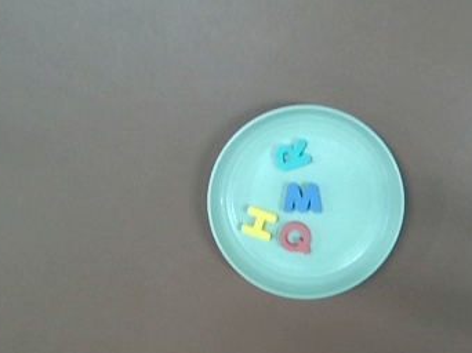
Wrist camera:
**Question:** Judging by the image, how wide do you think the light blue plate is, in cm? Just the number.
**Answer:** 20.0

